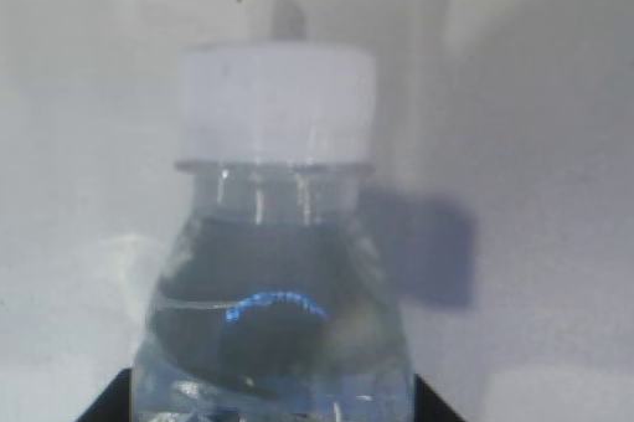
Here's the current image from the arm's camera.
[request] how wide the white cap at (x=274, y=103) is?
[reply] 0.025m
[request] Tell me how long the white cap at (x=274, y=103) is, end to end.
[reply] 0.041m
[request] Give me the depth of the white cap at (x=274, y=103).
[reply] 0.130m
